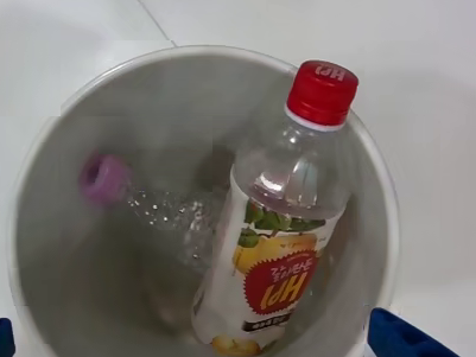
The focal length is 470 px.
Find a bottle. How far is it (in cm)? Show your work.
Location: (287, 193)
Opposite edges: (229, 194), (333, 229)
Span in pixels = √((333 − 229)² + (229 − 194)²) = 110 px
Real span ≈ 6.1 cm
Distance = focal length × real span / span in pixels = 470 × 6.1 / 110 = 26.1 cm
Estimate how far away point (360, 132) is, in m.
0.25
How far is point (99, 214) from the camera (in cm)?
34.1
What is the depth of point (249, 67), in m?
0.27
